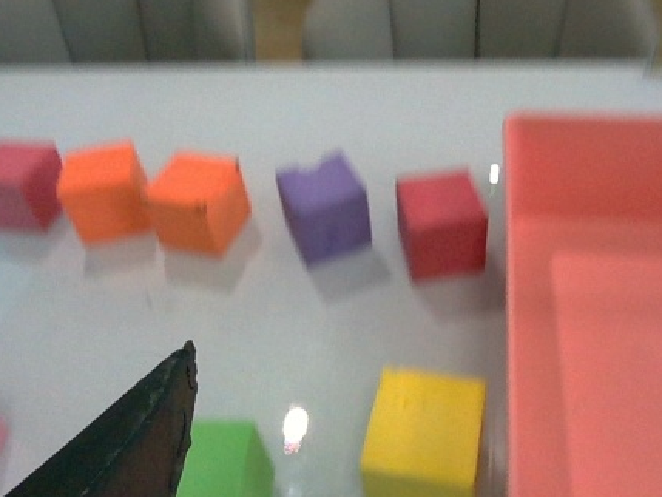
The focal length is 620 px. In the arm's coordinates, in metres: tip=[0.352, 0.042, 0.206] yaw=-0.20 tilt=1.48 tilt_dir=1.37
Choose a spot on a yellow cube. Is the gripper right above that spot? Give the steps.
Yellow cube: at (422, 448)
Going straight down, the gripper lands: below the picture
Error right in the picture ≈ 0.001 m
Error up in the picture ≈ 0.131 m
Picture right, in the arm's axes = (cos(yaw), sin(yaw)) = (cos(-0.20), sin(-0.20)) = (0.980, -0.199)
Picture up, in the arm's axes = (-sin(yaw), cos(yaw)) = (0.199, 0.980)
Move = error right × picture right + error up × picture up = 0.001 × (0.980, -0.199) + 0.131 × (0.199, 0.980) = (0.027, 0.128) m
New position = tip + move = (0.352, 0.042) + (0.027, 0.128) = (0.379, 0.170) m
Distance to move = √(0.027² + 0.128²) = 0.131 m
Lined up (within 0.02 m)? 0.131 ≥ 0.02, so no
